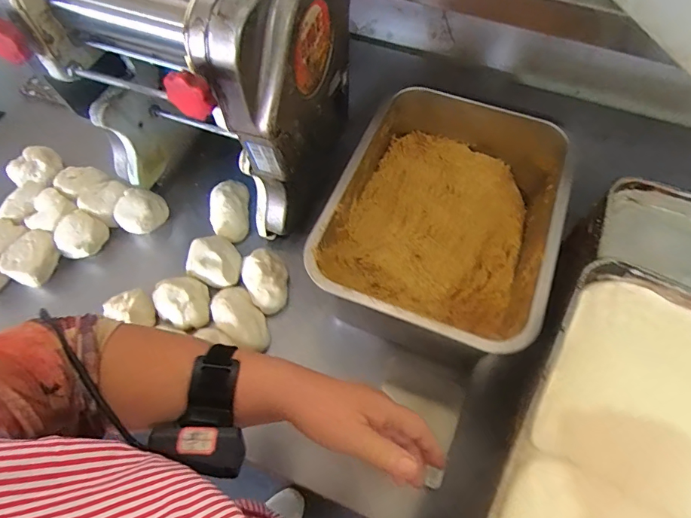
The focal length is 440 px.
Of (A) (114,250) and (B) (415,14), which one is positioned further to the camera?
(B) (415,14)

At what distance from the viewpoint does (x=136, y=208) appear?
25.07 inches

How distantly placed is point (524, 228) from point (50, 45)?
1.987ft

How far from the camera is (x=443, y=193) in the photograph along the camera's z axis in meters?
0.642

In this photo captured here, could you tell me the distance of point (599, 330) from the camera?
419 mm

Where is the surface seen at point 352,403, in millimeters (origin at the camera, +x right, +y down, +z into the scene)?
(5, 114, 351)

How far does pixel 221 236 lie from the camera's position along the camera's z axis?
656mm

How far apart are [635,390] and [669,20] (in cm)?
33.5

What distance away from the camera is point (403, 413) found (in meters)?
0.369

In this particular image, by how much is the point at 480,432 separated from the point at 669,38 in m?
0.447

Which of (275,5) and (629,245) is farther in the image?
(629,245)

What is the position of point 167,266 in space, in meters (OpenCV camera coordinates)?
(-0.272, 0.012, 0.679)

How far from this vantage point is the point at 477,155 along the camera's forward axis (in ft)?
2.197

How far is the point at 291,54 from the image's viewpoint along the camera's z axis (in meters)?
0.430

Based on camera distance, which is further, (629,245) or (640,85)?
(640,85)

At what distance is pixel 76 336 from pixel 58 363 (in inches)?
1.24

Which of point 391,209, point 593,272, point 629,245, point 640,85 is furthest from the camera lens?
point 640,85

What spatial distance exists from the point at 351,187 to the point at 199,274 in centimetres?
24.4

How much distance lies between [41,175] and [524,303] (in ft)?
2.353

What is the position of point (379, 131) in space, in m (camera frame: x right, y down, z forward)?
(0.046, -0.173, 0.599)

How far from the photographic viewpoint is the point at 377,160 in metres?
0.652

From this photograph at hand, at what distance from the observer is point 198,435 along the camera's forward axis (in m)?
0.340

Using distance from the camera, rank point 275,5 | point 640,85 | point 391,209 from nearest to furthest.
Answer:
point 275,5 < point 391,209 < point 640,85
